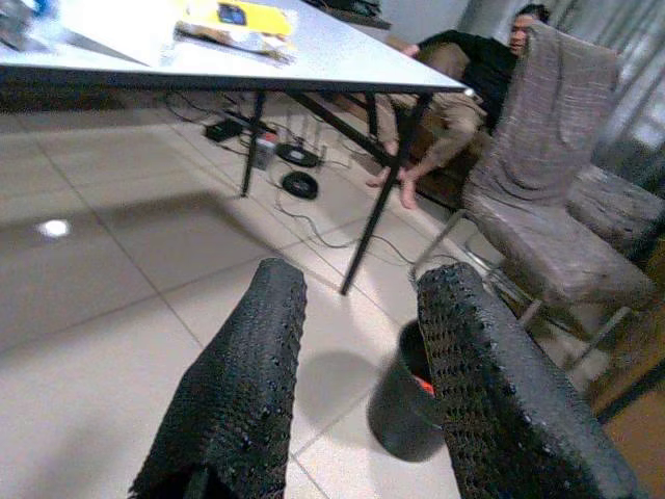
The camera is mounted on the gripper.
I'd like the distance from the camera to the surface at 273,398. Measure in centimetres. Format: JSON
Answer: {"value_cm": 6.3}
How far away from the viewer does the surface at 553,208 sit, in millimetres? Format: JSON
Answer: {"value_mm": 1279}
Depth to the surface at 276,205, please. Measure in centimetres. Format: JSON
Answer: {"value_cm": 156.2}
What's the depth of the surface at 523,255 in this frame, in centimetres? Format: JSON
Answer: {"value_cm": 102.6}
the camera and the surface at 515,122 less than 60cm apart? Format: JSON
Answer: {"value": false}
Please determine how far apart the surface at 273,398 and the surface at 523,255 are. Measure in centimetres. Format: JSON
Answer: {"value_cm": 107.4}
